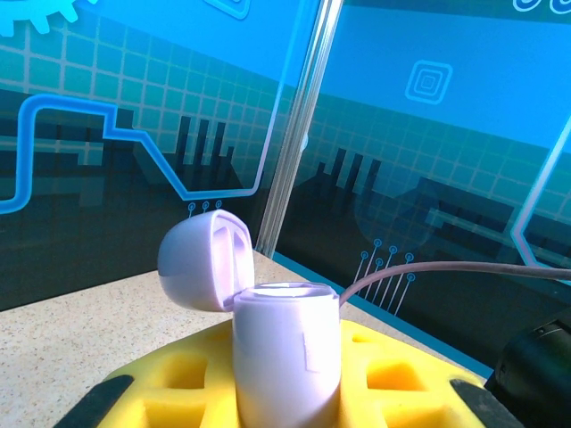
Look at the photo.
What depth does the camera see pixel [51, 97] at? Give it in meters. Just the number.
0.428
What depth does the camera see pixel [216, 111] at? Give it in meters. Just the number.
0.646
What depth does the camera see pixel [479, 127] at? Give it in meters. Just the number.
0.635
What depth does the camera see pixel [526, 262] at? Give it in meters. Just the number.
0.614
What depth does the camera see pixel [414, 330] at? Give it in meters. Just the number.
0.728
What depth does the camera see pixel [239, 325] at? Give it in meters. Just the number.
0.062
